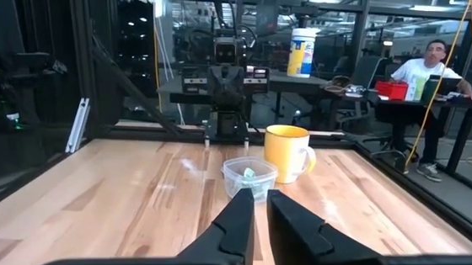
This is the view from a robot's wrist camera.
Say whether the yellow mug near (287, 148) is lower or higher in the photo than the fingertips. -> In the photo, the yellow mug near (287, 148) appears higher than the fingertips.
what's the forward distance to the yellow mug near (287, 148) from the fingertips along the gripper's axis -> 38.7 centimeters or so.
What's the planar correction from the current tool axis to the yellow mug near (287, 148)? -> The gripper should go 8.5 centimeters right and 11.7 centimeters down.
